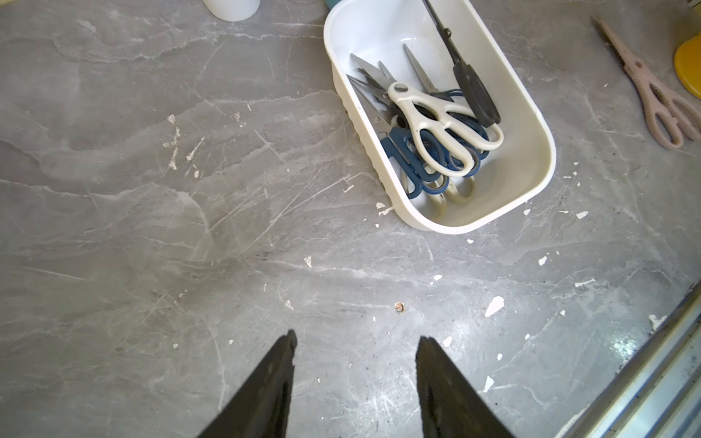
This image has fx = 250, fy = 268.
> lateral/vertical alignment correction for the storage box at (527, 159)
Right: 17.4 cm, then up: 2.3 cm.
> In gripper-forward terms, how far away is the storage box at (527, 159) from the tips?
17.7 cm.
